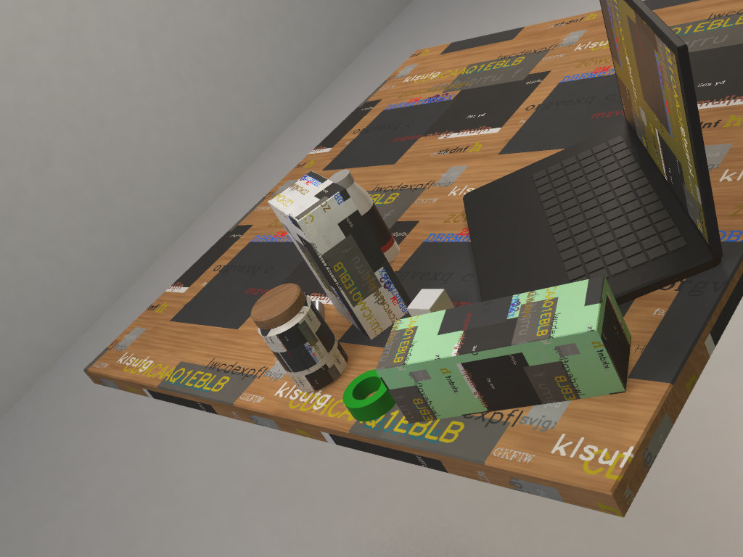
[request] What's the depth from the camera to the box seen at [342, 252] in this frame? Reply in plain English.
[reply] 36.4 inches from the camera.
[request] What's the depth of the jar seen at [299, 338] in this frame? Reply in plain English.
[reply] 35.4 inches from the camera.
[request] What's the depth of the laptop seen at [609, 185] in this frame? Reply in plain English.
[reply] 38.0 inches from the camera.
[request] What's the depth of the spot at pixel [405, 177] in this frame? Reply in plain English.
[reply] 50.1 inches from the camera.
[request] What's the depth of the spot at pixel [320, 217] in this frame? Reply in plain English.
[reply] 35.5 inches from the camera.
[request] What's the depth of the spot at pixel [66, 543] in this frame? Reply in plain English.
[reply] 92.1 inches from the camera.
